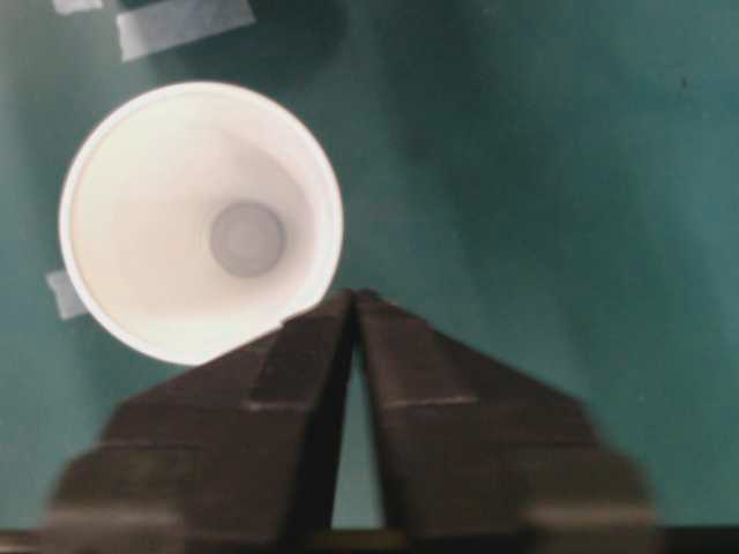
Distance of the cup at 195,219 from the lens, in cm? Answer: Roughly 27.8 centimetres from the viewpoint.
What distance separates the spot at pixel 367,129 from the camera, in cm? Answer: Somewhere near 28.9 centimetres.
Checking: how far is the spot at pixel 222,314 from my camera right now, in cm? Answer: 25.6 centimetres or so.
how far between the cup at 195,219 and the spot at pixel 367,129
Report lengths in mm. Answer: Best guess: 74 millimetres.
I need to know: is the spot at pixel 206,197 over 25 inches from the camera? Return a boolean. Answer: False
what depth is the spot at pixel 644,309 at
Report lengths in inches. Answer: The depth is 11.5 inches.
